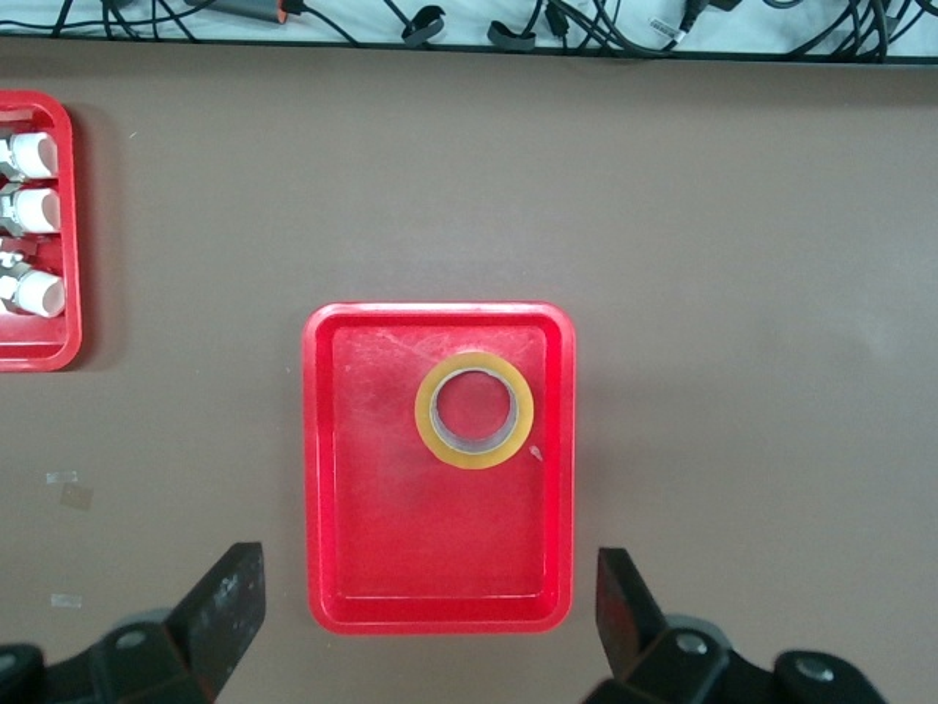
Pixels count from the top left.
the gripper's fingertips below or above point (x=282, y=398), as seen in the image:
below
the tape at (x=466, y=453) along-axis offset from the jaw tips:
0.367 meters
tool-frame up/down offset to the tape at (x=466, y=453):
down 0.077 meters
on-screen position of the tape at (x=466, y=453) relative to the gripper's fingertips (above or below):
above
